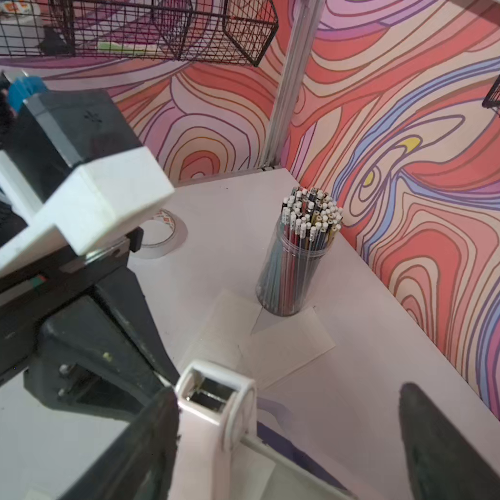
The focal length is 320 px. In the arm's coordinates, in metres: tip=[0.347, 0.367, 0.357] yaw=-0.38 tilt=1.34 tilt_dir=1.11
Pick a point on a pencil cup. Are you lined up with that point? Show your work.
Pencil cup: pixel (293, 259)
Going straight down, the gripper lands at: (240, 476)
Error right in the image ≈ 0.067 m
Error up in the image ≈ 0.264 m
Image right, in the arm's axes = (cos(yaw), sin(yaw)) = (cos(-0.38), sin(-0.38)) = (0.929, -0.371)
Image up, in the arm's axes = (-sin(yaw), cos(yaw)) = (0.371, 0.929)
Move = error right * image right + error up * image up = 0.067 * (0.929, -0.371) + 0.264 * (0.371, 0.929) = (0.160, 0.220) m
Target = tip + move = (0.347, 0.367) + (0.160, 0.220) = (0.507, 0.587) m
Distance to move = sqrt(0.160^2 + 0.220^2) = 0.272 m
Lined up (within 0.02 m)? 0.272 >= 0.02, so no
